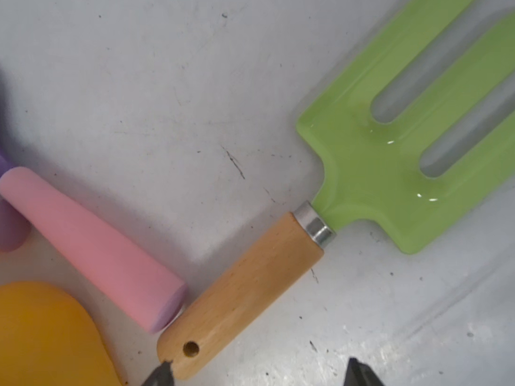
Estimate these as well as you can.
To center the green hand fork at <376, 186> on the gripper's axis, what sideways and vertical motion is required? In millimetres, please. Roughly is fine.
44 to the right and 37 up

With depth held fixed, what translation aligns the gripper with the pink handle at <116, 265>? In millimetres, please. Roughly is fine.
66 to the left and 3 up

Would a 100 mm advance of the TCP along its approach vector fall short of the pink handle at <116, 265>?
no

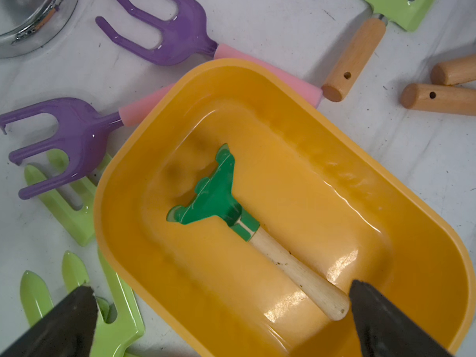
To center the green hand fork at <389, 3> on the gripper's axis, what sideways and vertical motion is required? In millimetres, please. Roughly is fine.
165 to the right and 88 up

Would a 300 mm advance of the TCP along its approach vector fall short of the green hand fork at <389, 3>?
no

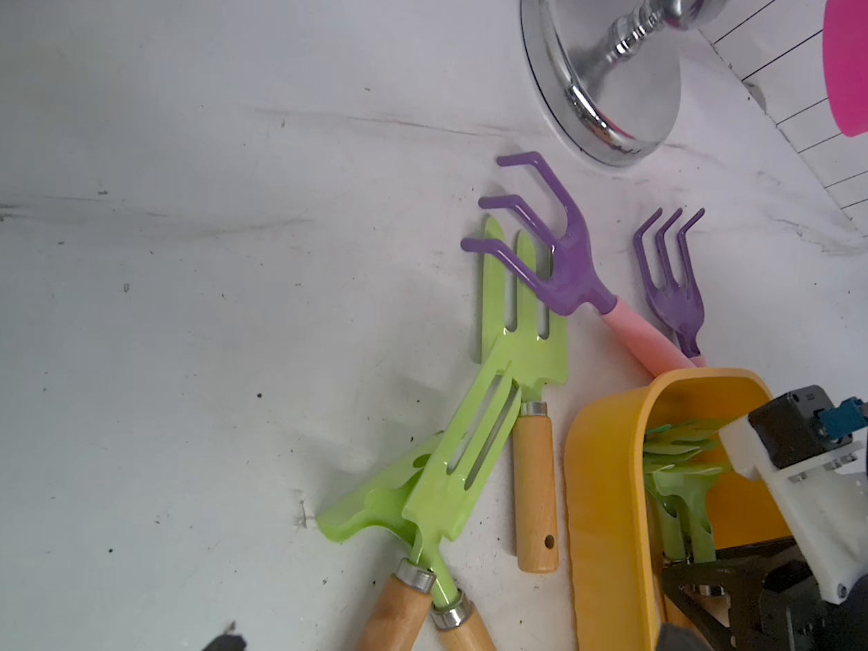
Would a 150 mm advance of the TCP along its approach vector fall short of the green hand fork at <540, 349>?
yes

